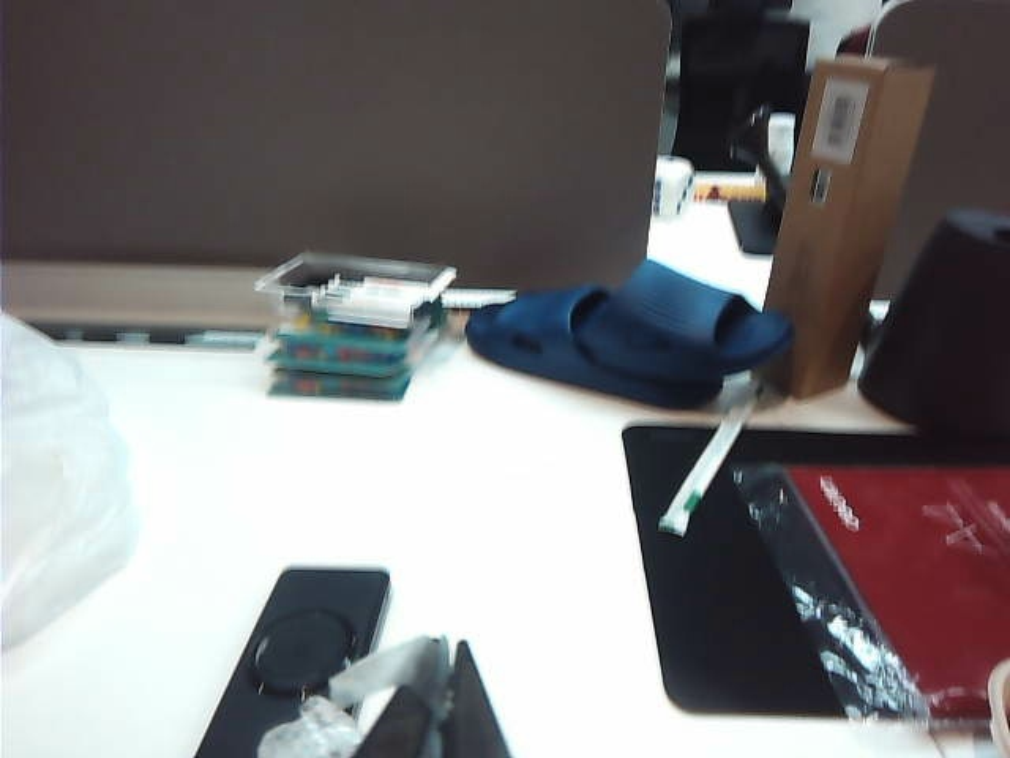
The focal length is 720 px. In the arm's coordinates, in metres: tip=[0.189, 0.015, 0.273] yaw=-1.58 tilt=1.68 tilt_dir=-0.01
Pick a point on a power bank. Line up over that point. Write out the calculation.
Power bank: at (302, 657)
Going straight down, the gripper lands: below the picture
Offset right in the picture ≈ -0.109 m
Offset up in the picture ≈ 0.213 m
Picture right, in the arm's axes = (cos(yaw), sin(yaw)) = (cos(-1.58), sin(-1.58)) = (-0.009, -1.000)
Picture up, in the arm's axes = (-sin(yaw), cos(yaw)) = (1.000, -0.009)
Move = offset right × picture right + offset up × picture up = -0.109 × (-0.009, -1.000) + 0.213 × (1.000, -0.009) = (0.214, 0.107) m
New position = tip + move = (0.189, 0.015) + (0.214, 0.107) = (0.403, 0.122) m
Length of the move = √(0.214² + 0.107²) = 0.239 m
Lined up before moving (within 0.02 m)? 0.239 ≥ 0.02, so no
